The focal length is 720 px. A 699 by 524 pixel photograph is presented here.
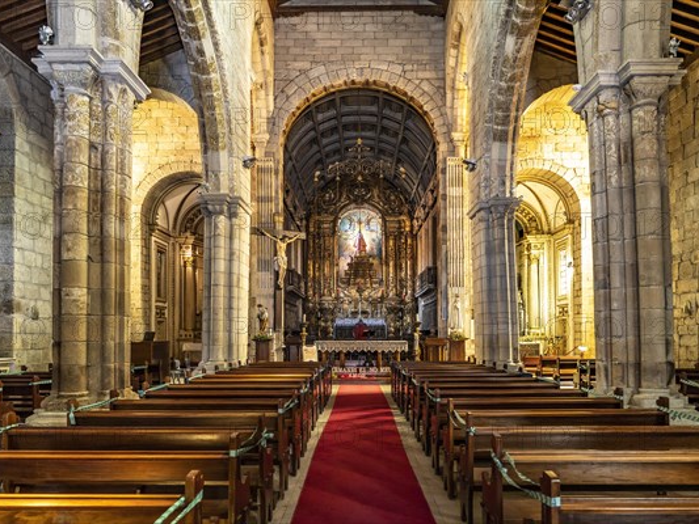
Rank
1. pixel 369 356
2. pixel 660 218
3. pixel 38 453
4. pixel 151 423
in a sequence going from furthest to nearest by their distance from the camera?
pixel 369 356
pixel 660 218
pixel 151 423
pixel 38 453

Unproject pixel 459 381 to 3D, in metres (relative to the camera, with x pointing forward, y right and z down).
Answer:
(9.50, 1.45, 1.58)

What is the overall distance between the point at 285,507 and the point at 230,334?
8.65 meters

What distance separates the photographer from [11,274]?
12334mm

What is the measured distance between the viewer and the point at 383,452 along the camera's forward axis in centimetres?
804

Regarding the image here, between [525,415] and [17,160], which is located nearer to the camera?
[525,415]

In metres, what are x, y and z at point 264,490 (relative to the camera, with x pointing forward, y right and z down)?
(5.14, -0.60, 1.62)

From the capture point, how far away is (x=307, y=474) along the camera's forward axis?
6.94 meters

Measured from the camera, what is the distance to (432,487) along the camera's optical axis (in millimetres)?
6375

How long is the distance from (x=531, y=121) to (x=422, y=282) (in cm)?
994

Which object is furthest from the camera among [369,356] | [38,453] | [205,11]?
[369,356]

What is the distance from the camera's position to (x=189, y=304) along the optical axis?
81.0 ft

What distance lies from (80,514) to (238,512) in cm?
153

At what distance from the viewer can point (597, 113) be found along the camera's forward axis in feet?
26.0

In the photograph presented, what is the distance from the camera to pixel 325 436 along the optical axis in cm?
927

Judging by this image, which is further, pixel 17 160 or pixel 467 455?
pixel 17 160

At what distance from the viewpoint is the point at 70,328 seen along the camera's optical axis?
6985 mm

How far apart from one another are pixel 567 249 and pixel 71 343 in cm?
1788

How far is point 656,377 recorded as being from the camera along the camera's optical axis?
7377 millimetres

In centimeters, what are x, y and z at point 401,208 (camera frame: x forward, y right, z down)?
(3372, 245, -248)

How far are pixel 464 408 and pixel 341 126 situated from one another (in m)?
21.4

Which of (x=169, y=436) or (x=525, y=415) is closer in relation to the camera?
(x=169, y=436)

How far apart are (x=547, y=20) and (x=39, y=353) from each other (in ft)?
38.4
